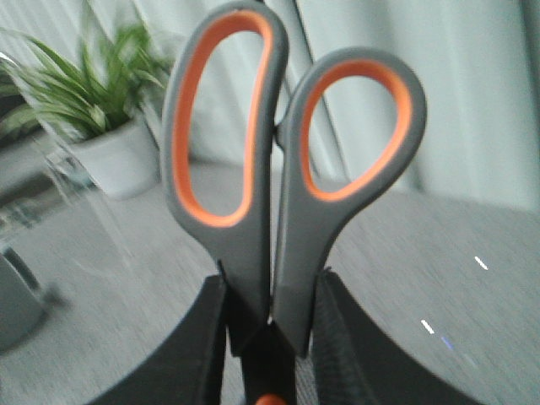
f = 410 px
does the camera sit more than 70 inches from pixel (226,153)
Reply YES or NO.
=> NO
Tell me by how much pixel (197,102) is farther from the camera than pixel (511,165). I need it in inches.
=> 15.7
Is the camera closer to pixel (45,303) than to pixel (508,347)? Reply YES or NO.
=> NO
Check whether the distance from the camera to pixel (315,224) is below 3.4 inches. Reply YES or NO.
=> NO
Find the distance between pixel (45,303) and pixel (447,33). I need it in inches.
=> 25.2
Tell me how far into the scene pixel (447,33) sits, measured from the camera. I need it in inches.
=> 16.2
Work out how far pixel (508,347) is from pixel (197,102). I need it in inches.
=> 27.2
